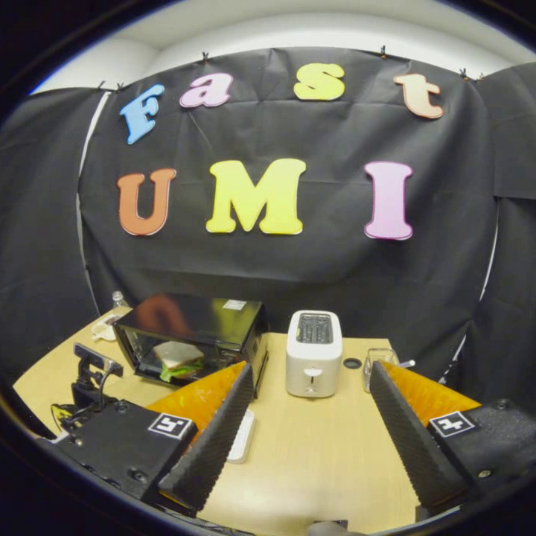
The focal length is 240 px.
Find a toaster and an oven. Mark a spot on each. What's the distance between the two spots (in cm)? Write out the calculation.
Toaster: at (313, 363), depth ≈ 45.4 cm
Oven: at (191, 342), depth ≈ 41.6 cm
Difference in the image plane ≈ 24.3 cm
Depth difference = 45.4 − 41.6 = 3.8 cm
Total distance = √(difference in the image plane² + depth difference²) = √(24.3² + 3.8²) = 24.6 cm
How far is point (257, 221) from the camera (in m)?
0.806
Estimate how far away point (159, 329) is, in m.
0.437
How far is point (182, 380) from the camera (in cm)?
48.4
